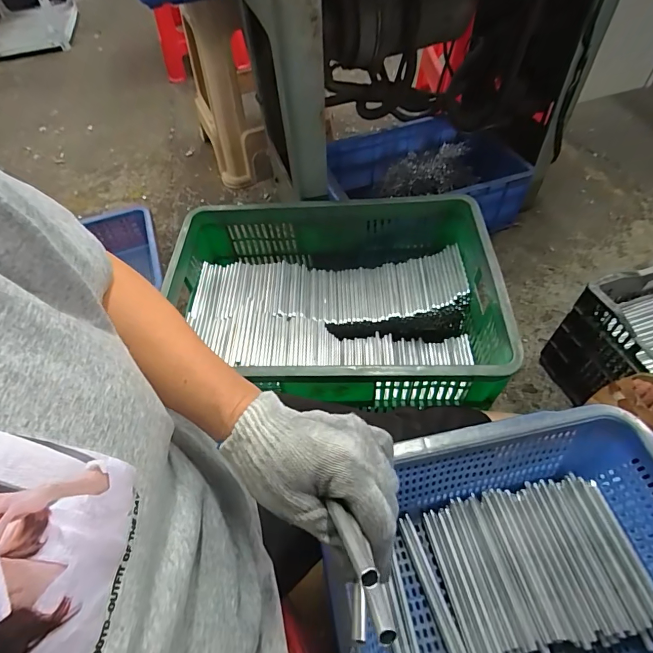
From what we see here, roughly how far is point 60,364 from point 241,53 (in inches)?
90.00

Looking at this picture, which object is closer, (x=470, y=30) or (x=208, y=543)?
(x=208, y=543)

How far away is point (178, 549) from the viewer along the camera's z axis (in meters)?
0.234

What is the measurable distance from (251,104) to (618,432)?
145.4 cm

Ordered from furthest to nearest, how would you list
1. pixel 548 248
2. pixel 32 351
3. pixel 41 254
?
pixel 548 248 > pixel 41 254 > pixel 32 351

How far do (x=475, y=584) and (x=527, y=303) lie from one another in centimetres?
72.3

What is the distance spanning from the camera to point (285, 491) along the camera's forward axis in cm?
25.2

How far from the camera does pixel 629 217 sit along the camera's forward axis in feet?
3.786

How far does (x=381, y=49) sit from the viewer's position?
2.808 feet

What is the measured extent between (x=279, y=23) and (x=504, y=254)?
765mm

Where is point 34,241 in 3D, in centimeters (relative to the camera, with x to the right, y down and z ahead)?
(-14.2, -4.1, 19.7)

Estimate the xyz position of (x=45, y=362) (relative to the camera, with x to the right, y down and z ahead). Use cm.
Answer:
(-12.2, 1.6, 17.5)

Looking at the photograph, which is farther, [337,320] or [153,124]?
[153,124]

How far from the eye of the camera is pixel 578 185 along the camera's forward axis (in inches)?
49.04

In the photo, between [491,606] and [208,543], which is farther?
[491,606]

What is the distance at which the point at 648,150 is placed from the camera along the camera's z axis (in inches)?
55.32

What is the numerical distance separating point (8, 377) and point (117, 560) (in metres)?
0.087

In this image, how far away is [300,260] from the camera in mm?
947

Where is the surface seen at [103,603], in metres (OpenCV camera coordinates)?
(-0.088, 0.109, 0.159)

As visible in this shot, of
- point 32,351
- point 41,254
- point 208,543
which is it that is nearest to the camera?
point 32,351

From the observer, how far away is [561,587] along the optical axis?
0.425m

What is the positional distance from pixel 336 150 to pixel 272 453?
1142mm

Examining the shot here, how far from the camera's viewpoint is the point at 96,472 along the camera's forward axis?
169mm
